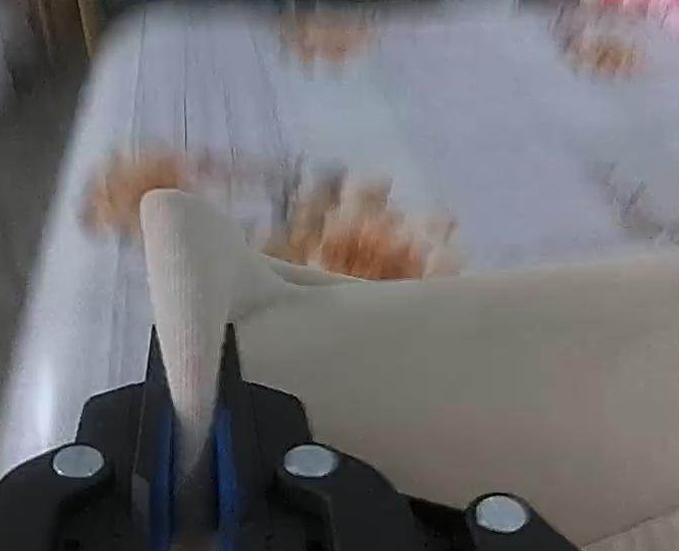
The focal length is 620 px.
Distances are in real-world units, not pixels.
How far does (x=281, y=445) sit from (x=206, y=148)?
0.317 m

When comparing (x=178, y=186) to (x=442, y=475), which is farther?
(x=178, y=186)

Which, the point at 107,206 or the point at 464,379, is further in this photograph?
the point at 107,206

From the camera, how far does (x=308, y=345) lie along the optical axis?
14.1cm

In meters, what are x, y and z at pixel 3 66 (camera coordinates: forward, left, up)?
(1.216, 0.766, 0.479)

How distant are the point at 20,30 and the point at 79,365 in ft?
4.577

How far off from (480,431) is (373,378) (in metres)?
0.030

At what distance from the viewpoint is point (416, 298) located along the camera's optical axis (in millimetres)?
155

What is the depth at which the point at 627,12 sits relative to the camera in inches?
22.95

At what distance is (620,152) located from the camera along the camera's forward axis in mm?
410

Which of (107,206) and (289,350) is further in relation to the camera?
(107,206)

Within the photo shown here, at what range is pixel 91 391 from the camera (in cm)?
24.5

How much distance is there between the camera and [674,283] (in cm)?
18.2

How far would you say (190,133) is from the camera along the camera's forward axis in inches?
15.21

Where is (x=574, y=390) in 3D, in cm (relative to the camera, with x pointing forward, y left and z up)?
(15.3, -6.2, -3.1)

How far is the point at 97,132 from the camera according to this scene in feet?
1.255

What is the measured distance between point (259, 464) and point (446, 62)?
1.514 ft

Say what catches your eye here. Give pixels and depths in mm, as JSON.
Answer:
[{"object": "big soft cream-coloured cloth garment", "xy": [590, 357], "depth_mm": 158}]
